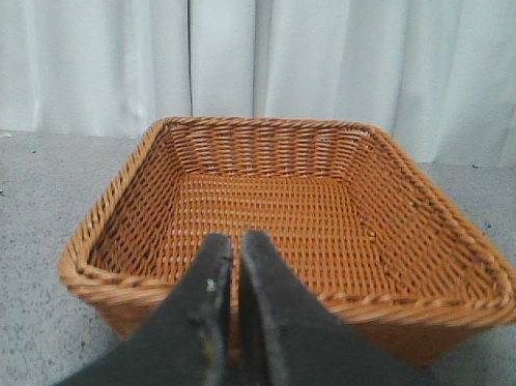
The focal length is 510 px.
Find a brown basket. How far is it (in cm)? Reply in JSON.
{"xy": [370, 235], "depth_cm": 42.0}
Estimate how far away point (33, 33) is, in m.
0.663
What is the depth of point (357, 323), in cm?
23.9
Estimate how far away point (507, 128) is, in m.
0.635
